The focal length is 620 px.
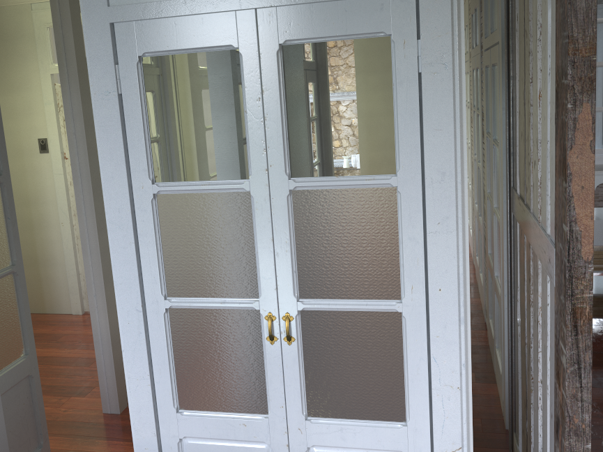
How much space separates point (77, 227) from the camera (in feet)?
18.3

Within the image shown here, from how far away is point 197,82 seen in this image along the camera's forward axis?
209cm

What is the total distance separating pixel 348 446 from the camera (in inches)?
89.1

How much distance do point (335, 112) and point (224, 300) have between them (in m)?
0.79

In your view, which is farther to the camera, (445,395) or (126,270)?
(126,270)

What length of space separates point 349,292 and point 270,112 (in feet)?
2.21

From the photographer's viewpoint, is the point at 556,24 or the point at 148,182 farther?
the point at 148,182

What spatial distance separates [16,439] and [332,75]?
2312 millimetres

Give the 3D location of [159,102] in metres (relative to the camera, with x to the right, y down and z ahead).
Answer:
(-0.49, -0.43, 2.13)

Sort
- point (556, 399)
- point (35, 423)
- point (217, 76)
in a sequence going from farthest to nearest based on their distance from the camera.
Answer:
point (35, 423)
point (217, 76)
point (556, 399)

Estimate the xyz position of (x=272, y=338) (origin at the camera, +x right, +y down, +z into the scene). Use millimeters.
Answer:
(-105, 400, 2222)

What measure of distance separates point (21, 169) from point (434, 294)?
4.62 metres

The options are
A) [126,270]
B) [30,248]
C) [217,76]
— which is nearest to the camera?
[217,76]

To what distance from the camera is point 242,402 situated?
2335 millimetres

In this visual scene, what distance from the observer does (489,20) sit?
12.4 feet

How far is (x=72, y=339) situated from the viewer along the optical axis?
514 cm

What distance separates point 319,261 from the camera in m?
2.14

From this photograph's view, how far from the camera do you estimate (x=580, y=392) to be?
5.78 feet

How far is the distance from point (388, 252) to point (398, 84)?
56 centimetres

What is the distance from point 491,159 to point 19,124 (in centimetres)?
405

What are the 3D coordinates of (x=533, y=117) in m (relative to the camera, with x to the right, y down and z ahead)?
(0.84, -0.39, 2.22)

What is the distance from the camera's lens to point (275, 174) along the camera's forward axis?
2089 millimetres

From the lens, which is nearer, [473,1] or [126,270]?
[126,270]
